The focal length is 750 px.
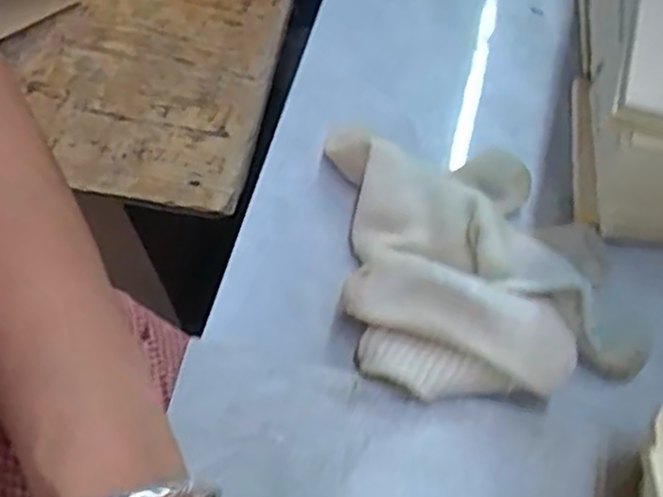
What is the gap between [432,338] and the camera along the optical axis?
0.895 feet

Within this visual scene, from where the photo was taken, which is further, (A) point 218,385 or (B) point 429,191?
(B) point 429,191

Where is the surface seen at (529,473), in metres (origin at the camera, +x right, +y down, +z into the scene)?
(0.071, 0.081, 0.269)

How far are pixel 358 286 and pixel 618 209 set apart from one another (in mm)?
107

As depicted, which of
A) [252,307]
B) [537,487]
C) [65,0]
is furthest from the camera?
[65,0]

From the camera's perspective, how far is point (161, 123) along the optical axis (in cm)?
62.0

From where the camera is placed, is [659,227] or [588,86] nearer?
[659,227]

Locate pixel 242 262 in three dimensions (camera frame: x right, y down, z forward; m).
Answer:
(-0.037, 0.006, 0.312)

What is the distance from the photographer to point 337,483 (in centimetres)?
26.7

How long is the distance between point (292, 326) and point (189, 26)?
1.469 feet

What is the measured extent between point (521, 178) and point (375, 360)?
0.099 metres

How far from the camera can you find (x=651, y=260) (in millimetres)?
314

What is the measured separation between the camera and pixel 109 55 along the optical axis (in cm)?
64.2

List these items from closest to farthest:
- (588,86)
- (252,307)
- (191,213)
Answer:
(252,307) < (588,86) < (191,213)

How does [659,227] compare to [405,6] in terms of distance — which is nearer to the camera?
[659,227]

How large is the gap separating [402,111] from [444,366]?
5.08 inches

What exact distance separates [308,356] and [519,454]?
3.33 inches

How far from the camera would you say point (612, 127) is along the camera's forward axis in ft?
0.833

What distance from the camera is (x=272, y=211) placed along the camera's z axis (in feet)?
1.052

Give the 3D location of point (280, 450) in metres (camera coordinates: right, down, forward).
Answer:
(-0.018, 0.072, 0.268)

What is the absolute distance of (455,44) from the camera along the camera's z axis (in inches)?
14.51

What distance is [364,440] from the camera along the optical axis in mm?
273

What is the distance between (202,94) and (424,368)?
0.425m
